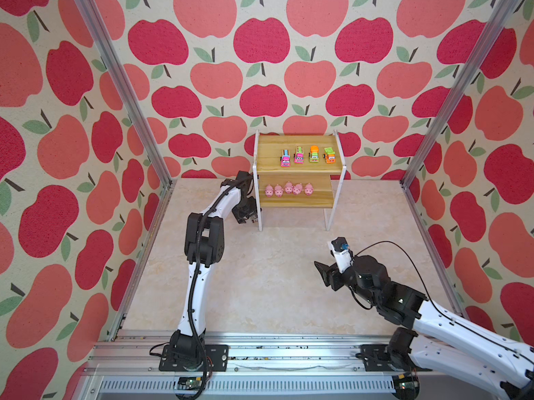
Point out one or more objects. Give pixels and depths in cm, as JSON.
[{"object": "multicolour toy car", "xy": [329, 155], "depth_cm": 80.8}]
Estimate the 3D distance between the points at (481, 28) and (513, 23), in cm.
7.7
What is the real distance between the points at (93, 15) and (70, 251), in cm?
67.9
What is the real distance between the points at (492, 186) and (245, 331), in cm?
90.0
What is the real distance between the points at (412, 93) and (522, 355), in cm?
86.1
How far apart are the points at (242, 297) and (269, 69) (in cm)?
81.6
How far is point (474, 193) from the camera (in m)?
0.845
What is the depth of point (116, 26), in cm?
77.3
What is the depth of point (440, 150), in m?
1.016
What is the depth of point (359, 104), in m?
0.985
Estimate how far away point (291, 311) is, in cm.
84.8
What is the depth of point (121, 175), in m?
0.909
